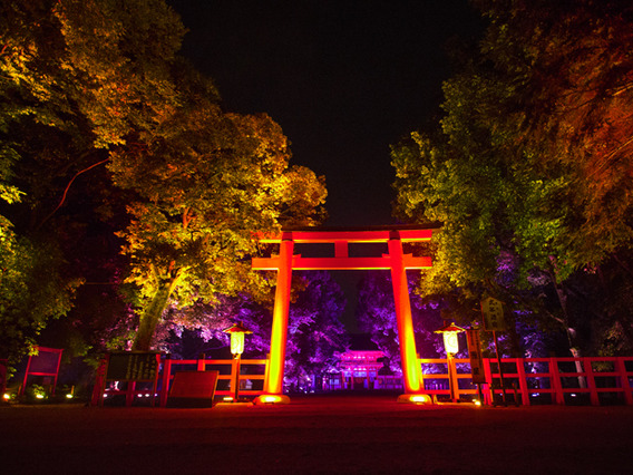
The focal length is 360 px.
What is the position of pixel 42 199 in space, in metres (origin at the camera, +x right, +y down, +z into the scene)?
(-8.26, -1.16, 10.90)

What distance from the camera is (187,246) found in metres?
9.83

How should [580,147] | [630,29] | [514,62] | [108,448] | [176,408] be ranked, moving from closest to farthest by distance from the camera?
1. [108,448]
2. [630,29]
3. [580,147]
4. [514,62]
5. [176,408]

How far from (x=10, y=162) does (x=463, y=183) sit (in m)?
11.0

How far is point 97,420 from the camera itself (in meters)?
5.69

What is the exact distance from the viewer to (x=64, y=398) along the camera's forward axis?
1319 centimetres

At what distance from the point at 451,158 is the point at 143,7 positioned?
919cm

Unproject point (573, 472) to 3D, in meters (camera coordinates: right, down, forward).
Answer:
(1.71, 1.56, 2.38)

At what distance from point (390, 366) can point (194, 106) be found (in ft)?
73.4

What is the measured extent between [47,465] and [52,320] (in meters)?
13.5

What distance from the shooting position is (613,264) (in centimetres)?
1085

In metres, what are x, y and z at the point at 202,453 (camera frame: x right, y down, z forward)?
(-0.97, 1.84, 3.07)

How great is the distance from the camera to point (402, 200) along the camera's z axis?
14159mm

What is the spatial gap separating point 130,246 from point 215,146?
370cm

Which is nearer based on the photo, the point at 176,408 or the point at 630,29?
the point at 630,29

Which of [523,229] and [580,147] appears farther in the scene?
[523,229]

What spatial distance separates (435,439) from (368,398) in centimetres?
1318

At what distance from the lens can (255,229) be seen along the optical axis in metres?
10.2

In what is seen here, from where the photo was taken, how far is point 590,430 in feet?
13.5

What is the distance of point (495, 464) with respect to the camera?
2.59m

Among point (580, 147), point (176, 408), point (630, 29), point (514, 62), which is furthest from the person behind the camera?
point (176, 408)

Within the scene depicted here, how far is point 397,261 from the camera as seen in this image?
11164 millimetres

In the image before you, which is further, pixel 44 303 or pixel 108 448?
pixel 44 303
